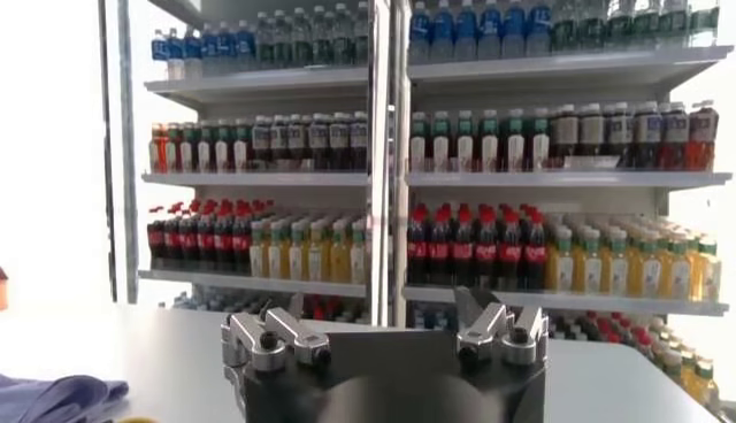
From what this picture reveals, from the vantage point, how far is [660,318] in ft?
4.168

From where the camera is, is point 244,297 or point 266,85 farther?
point 244,297

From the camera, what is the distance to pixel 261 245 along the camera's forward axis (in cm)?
131.2

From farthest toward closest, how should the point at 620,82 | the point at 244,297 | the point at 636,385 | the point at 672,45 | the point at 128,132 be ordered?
the point at 128,132, the point at 244,297, the point at 620,82, the point at 672,45, the point at 636,385

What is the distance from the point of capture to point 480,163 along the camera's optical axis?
1191 mm

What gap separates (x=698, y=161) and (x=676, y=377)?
0.604 m

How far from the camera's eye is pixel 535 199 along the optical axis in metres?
1.425

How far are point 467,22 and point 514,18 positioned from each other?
14.0cm

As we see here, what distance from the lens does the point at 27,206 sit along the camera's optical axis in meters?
2.387

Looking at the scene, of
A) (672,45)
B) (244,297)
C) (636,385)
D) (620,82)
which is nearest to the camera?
(636,385)

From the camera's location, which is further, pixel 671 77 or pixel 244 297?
pixel 244 297

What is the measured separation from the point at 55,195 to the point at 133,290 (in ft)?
2.634

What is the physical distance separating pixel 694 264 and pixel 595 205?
403mm

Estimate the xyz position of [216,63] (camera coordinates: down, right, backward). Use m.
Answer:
(-0.553, -0.565, -1.380)

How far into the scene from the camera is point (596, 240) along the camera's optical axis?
1.078 meters

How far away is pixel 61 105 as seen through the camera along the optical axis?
7.434ft

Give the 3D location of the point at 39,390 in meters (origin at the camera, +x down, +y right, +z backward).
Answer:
(0.215, -0.410, -0.468)

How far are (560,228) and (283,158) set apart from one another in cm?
92.0

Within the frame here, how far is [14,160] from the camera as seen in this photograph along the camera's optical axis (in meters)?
2.381

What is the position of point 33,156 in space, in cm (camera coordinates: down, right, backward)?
(-36.6, -209.8, -234.6)

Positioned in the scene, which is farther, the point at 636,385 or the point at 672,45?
the point at 672,45

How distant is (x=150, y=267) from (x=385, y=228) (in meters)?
0.964

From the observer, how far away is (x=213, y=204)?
1517 millimetres
